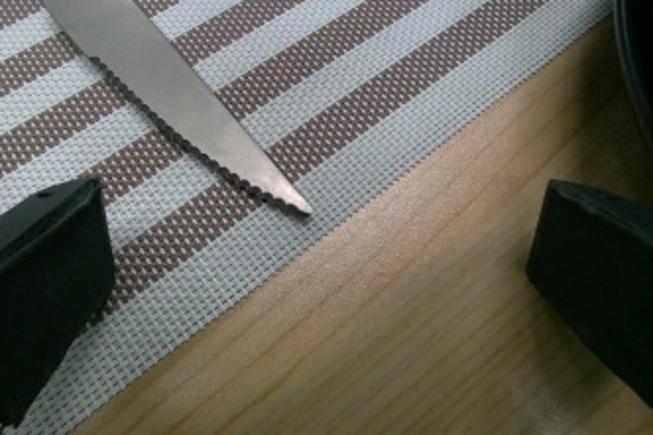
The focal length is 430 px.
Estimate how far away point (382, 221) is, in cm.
10.0
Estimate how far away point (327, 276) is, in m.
0.095
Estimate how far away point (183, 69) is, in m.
0.115
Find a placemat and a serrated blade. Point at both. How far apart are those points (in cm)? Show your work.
Placemat: at (355, 58), depth ≈ 11.9 cm
Serrated blade: at (95, 10), depth ≈ 12.3 cm
Difference across the image ≈ 7.6 cm
Depth difference = 12.3 − 11.9 = 0.4 cm
Total distance = √(difference across the image² + depth difference²) = √(7.6² + 0.4²) = 7.6 cm
